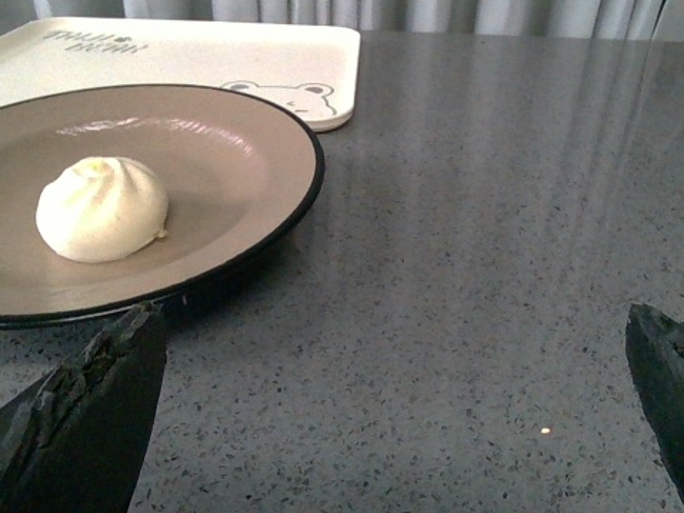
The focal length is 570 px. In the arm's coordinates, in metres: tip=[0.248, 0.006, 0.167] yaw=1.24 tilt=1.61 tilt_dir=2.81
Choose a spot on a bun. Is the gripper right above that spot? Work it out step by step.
Bun: at (102, 209)
Going straight down, the gripper lands: below the image
Error right in the image ≈ -0.113 m
Error up in the image ≈ 0.138 m
Image right, in the arm's axes = (cos(yaw), sin(yaw)) = (cos(1.24), sin(1.24)) = (0.325, 0.946)
Image up, in the arm's axes = (-sin(yaw), cos(yaw)) = (-0.946, 0.325)
Move = error right * image right + error up * image up = -0.113 * (0.325, 0.946) + 0.138 * (-0.946, 0.325) = (-0.167, -0.062) m
Target = tip + move = (0.248, 0.006) + (-0.167, -0.062) = (0.081, -0.056) m
Length of the move = sqrt((-0.167)^2 + (-0.062)^2) = 0.178 m
Lined up (within 0.02 m)? 0.178 >= 0.02, so no
